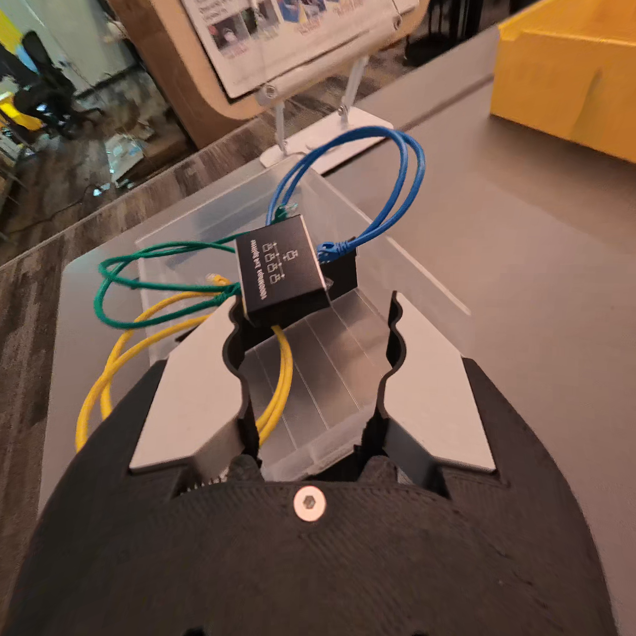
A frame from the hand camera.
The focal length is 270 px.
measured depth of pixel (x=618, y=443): 0.196 meters.
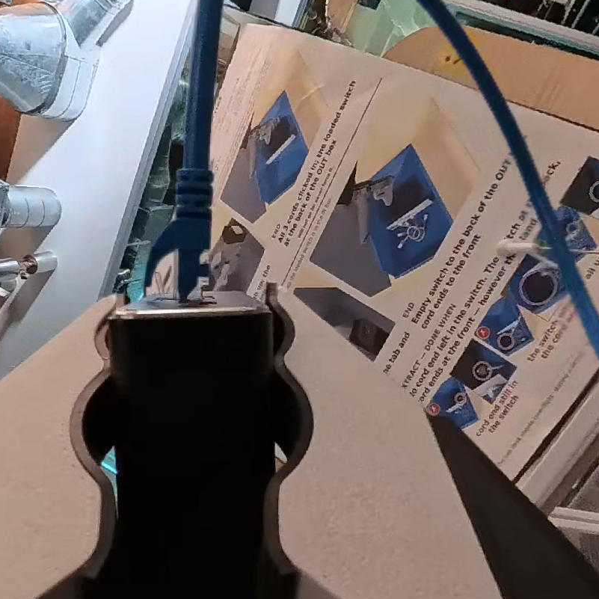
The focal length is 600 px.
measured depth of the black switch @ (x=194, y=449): 0.101 meters.
